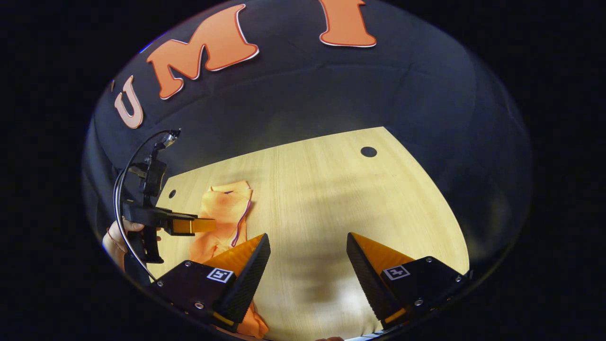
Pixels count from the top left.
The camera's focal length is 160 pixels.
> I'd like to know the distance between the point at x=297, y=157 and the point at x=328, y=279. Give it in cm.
~40.5 centimetres
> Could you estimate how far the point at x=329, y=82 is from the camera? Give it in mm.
347 millimetres from the camera.
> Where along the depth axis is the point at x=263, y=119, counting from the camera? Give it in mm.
Roughly 444 millimetres.
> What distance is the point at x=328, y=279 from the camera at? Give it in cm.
Somewhere near 22.6 centimetres.
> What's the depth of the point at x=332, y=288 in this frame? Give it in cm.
That's 21.0 centimetres.
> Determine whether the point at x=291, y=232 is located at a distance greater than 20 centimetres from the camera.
yes
